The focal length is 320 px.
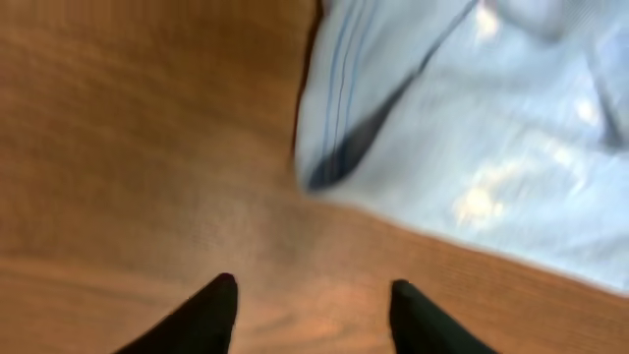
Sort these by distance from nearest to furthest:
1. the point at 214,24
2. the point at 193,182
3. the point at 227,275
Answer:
the point at 227,275 < the point at 214,24 < the point at 193,182

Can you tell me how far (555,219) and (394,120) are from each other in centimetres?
9.3

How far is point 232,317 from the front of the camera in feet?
0.302

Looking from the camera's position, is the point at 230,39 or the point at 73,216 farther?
the point at 73,216

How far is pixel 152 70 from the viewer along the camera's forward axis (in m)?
0.118

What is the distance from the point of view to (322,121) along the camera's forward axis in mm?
127

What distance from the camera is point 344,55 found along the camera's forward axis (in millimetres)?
118

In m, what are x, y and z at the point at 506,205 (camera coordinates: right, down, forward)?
(0.086, 0.012, 0.143)

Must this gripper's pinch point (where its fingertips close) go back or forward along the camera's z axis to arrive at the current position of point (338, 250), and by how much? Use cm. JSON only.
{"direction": "forward", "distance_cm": 5.5}

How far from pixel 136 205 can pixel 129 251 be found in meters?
0.025

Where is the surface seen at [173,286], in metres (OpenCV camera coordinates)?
(-0.070, 0.053, 0.155)

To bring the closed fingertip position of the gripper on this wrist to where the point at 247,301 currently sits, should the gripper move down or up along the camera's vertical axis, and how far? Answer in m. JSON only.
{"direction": "down", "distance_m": 0.028}

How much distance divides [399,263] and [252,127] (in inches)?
3.69

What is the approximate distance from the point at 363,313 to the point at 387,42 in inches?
5.09

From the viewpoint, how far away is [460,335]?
6.1 centimetres

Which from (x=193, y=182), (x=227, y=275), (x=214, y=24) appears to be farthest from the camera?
(x=193, y=182)

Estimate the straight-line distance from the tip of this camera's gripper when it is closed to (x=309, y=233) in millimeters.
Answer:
52

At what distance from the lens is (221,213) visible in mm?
141

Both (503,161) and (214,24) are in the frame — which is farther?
(503,161)

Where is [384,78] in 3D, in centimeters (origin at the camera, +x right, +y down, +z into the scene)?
(2.6, -3.8, 12.2)

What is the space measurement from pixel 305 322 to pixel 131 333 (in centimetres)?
9.1

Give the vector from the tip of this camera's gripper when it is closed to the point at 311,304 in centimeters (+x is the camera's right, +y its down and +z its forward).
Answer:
(-0.2, 3.1, 6.7)

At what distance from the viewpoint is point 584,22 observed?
117 millimetres

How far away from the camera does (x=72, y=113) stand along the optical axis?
4.84 inches

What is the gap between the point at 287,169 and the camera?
134mm

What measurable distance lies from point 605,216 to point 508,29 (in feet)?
0.334
